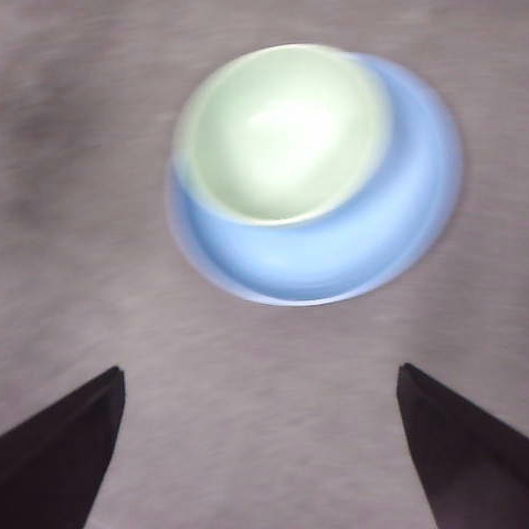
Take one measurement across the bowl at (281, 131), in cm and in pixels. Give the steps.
Physical size ≈ 12.9 cm
Edge pixels: (282, 46), (282, 223)
Size in pixels = 223 - 46 = 177 px
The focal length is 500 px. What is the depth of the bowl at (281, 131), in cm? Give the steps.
Distance = focal length × physical size / size in pixels = 500 × 12.9 / 177 = 36.4 cm
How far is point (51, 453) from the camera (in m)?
0.088
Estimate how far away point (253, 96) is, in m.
0.391
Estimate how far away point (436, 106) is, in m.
0.388
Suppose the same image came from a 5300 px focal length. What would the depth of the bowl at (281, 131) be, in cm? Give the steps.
Distance = focal length × physical size / size in pixels = 5300 × 12.9 / 177 = 386.3 cm
